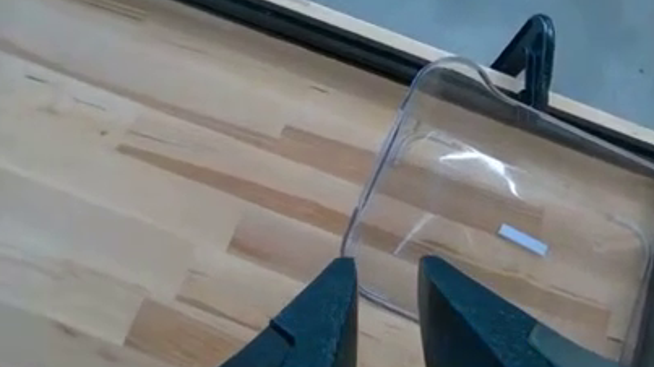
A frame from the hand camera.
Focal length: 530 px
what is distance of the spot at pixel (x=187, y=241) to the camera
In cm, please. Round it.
41 centimetres.
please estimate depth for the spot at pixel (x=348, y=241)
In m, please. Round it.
0.42 metres.
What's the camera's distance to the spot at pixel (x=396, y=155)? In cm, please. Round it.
44 centimetres.
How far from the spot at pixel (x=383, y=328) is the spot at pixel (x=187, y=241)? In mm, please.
167 millimetres.
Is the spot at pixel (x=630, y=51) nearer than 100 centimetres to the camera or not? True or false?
False.
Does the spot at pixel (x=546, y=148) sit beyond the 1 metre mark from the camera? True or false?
False.
